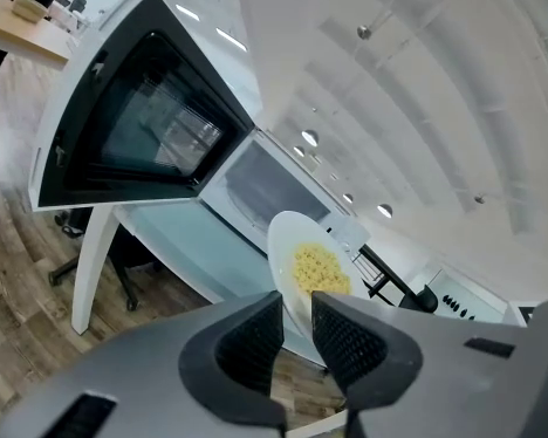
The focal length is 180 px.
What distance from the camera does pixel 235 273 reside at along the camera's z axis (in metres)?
0.36

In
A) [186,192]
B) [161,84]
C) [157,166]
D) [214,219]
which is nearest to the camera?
[161,84]

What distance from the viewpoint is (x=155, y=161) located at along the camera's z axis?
0.882 ft

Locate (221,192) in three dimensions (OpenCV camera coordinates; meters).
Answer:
(-0.151, -0.075, 0.503)

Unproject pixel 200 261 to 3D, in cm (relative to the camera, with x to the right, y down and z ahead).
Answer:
(-13.7, 8.0, 32.2)

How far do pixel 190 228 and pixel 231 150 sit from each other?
0.673 ft

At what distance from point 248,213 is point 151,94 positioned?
1.291 feet

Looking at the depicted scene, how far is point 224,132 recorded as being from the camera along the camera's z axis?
1.160 ft

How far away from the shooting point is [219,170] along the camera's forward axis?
1.447 feet

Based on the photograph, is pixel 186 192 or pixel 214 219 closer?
pixel 186 192

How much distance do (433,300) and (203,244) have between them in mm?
1999

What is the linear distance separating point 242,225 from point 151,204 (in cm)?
23.4

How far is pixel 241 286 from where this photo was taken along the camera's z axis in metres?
0.34

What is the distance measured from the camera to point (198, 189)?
0.44 metres

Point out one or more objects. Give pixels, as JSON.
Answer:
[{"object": "plate", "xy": [285, 243]}]

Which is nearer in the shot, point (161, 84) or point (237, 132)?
point (161, 84)

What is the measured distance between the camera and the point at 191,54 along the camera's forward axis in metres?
0.15

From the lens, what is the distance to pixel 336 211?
457mm
